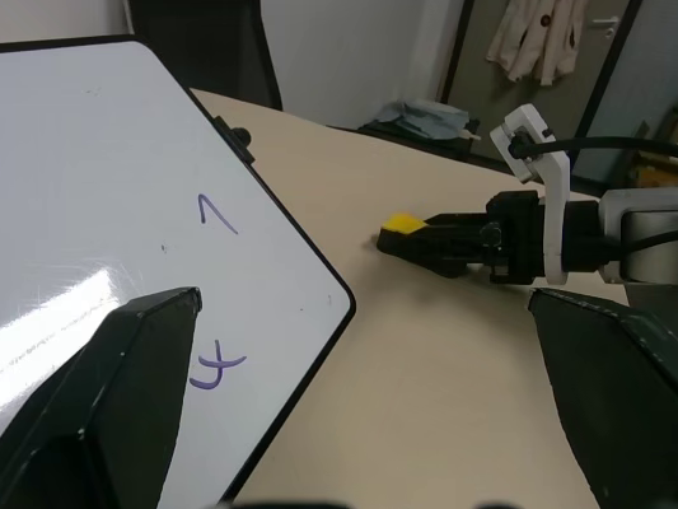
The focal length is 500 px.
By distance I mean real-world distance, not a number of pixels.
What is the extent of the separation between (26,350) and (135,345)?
0.10 metres

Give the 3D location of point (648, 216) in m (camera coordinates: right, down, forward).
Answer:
(0.189, -0.023, 0.308)

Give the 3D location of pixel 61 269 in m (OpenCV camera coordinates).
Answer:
(-0.096, 0.005, 0.169)

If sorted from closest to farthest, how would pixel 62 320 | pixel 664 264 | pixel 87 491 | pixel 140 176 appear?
pixel 87 491 → pixel 62 320 → pixel 140 176 → pixel 664 264

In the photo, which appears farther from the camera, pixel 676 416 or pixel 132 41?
pixel 132 41

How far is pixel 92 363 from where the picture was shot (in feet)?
0.21

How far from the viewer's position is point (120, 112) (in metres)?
0.23

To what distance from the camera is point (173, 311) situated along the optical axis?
89 mm

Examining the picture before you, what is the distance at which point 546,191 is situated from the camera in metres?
0.32

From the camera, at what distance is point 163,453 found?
0.08 metres

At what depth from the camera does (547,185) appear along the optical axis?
12.63 inches

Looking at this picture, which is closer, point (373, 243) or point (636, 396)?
point (636, 396)

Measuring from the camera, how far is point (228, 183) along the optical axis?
26.3 cm

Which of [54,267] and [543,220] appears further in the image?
[543,220]

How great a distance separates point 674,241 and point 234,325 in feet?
0.85

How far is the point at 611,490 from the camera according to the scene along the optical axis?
74 mm

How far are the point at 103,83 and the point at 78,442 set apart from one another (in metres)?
0.21

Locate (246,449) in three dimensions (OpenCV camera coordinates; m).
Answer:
(-0.036, 0.076, 0.190)

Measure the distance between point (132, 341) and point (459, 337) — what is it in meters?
0.28

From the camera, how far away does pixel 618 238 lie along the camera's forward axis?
0.32 metres

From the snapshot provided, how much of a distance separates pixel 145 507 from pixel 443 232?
31.9 centimetres

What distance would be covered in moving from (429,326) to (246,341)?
153 mm

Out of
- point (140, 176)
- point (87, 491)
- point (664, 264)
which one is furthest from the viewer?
point (664, 264)
